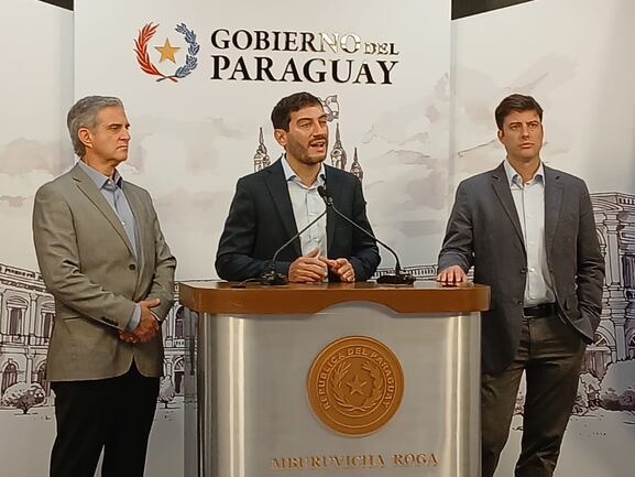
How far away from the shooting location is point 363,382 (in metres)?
2.39

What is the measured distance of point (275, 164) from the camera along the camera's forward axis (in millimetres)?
3361

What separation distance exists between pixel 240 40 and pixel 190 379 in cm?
175

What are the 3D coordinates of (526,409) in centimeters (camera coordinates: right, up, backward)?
(82, -67, -355)

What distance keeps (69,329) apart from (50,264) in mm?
226

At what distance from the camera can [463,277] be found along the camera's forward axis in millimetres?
2990

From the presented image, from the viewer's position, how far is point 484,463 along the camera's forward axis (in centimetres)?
342

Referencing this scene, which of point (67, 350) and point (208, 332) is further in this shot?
point (67, 350)

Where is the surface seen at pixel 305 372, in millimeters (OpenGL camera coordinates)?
(-32, -353, -2377)

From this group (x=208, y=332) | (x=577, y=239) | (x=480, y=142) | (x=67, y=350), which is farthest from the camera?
(x=480, y=142)

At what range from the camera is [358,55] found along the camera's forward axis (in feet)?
13.4

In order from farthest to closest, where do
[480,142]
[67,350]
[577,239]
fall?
[480,142]
[577,239]
[67,350]

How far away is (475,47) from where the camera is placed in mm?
4202

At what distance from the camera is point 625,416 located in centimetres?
422

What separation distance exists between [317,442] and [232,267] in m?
0.94

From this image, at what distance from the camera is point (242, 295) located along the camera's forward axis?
2342mm

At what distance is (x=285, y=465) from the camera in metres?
2.37

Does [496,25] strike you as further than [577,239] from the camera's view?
Yes

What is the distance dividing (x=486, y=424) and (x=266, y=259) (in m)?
1.03

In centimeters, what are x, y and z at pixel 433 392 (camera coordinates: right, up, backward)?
(31, -42, -246)

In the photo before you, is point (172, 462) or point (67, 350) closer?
point (67, 350)

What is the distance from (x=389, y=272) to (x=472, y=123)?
2.60ft

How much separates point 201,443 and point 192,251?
62.3 inches
